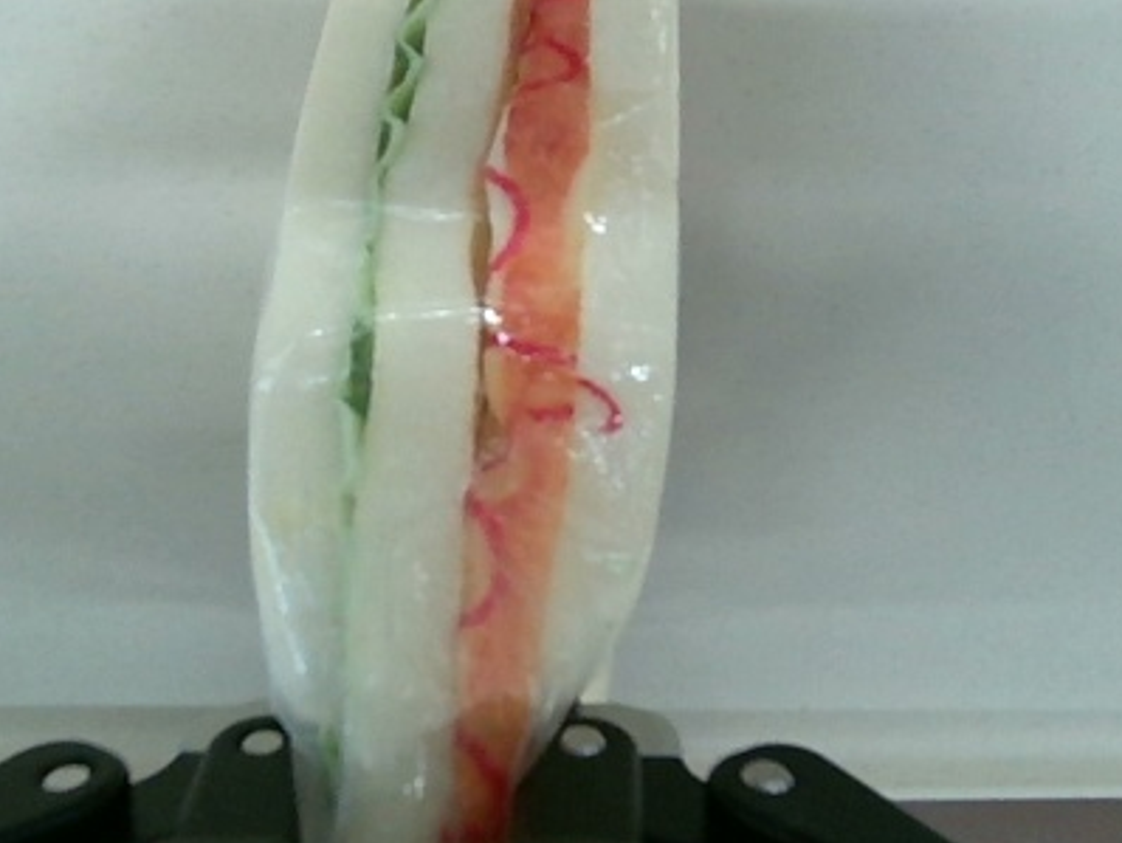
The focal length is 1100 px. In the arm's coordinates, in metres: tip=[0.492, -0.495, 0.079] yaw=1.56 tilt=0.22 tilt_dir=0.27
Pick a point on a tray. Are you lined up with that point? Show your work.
Tray: at (1038, 179)
Going straight down, the gripper lands at: (456, 425)
Gap right in the image ≈ 0.117 m
Gap up in the image ≈ 0.051 m
Image right, in the arm's axes = (cos(yaw), sin(yaw)) = (cos(1.56), sin(1.56)) = (0.011, 1.000)
Image up, in the arm's axes = (-sin(yaw), cos(yaw)) = (-1.000, 0.011)
Move = gap right × image right + gap up × image up = 0.117 × (0.011, 1.000) + 0.051 × (-1.000, 0.011) = (-0.050, 0.118) m
Goal = tip + move = (0.492, -0.495) + (-0.050, 0.118) = (0.442, -0.377) m
Distance to move = √((-0.050)² + 0.118²) = 0.128 m
Lined up (within 0.02 m)? 0.128 ≥ 0.02, so no
